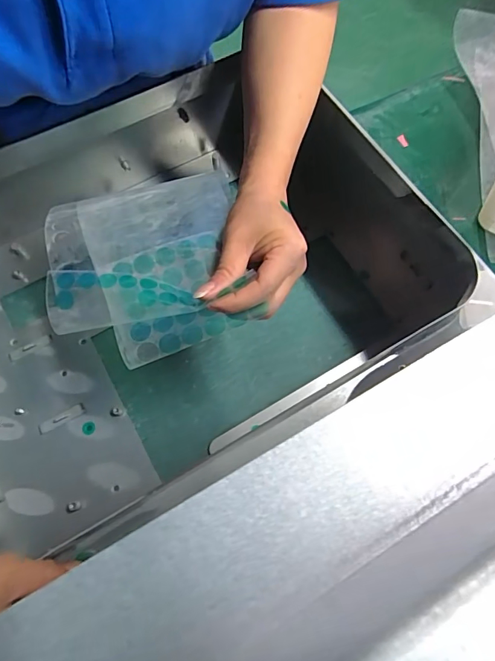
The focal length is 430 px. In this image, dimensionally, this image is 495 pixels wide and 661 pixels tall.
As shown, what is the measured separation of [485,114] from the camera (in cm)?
53.0

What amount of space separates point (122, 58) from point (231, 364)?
10.28 inches

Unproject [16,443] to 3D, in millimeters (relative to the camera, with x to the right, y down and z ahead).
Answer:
(-207, 101, 390)

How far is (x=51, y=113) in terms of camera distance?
0.364 metres

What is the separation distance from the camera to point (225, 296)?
0.284 metres

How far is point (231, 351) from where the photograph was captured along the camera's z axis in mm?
427

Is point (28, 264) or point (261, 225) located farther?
point (28, 264)

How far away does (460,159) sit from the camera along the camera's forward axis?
515mm

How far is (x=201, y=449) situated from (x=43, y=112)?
1.049ft

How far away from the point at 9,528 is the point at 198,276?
26.8 centimetres

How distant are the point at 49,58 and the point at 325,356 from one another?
12.34 inches

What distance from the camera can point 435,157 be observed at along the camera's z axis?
0.517 metres

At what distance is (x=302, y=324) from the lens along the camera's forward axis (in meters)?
0.438

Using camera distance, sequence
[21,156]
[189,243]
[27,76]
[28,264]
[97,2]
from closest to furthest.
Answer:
[97,2] → [27,76] → [189,243] → [21,156] → [28,264]

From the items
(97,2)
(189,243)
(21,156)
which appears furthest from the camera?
(21,156)

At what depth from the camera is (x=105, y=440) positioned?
39.0cm

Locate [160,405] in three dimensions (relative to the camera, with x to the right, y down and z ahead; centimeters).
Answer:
(-8.1, 7.0, 40.6)

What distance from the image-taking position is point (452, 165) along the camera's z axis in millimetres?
509

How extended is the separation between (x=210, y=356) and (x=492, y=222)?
0.334 metres

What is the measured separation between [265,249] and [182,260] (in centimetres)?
6.3

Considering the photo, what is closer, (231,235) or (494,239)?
(231,235)

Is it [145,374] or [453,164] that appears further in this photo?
[453,164]

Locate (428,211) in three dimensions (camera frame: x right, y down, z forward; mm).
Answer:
(138, -91, 331)
